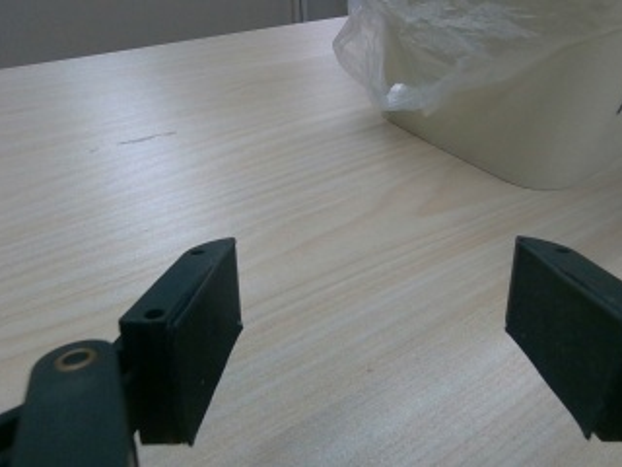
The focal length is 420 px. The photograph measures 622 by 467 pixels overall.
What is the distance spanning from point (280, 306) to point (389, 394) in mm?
53

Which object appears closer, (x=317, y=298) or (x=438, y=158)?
(x=317, y=298)

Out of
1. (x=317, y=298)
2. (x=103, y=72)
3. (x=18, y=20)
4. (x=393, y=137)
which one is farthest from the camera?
(x=18, y=20)

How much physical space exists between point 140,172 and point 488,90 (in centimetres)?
19.3

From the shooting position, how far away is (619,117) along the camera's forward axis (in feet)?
0.66

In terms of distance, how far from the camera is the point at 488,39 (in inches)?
7.83

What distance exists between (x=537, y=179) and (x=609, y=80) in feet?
0.18

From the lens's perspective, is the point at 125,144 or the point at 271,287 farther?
the point at 125,144

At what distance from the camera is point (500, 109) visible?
8.26 inches

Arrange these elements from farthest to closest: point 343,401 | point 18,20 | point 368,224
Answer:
point 18,20
point 368,224
point 343,401

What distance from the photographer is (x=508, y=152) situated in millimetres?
217

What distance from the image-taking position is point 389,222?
0.654 ft

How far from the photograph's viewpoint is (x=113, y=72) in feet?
1.20

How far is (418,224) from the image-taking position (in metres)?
0.20

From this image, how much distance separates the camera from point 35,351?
0.15 meters

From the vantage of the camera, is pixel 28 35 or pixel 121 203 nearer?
pixel 121 203

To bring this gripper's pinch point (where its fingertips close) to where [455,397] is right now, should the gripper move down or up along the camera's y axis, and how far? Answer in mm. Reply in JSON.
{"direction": "down", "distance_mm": 45}

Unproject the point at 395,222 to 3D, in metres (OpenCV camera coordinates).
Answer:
(0.041, -0.005, 0.199)

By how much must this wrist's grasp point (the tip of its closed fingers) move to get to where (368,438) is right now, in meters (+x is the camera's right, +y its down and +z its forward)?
(-0.001, 0.053, 0.010)

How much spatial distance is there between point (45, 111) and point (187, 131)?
0.369ft

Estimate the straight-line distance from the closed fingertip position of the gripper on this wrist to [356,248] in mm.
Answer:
74

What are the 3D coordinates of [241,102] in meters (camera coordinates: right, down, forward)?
(-0.050, -0.096, 0.313)

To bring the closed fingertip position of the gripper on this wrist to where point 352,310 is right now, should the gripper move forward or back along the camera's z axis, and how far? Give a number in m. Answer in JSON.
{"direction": "forward", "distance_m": 0.047}

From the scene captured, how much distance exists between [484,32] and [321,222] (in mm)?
122

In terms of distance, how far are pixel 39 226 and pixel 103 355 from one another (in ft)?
0.56

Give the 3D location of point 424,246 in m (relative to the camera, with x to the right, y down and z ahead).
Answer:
(0.051, 0.006, 0.185)

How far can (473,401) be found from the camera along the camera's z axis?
129 millimetres
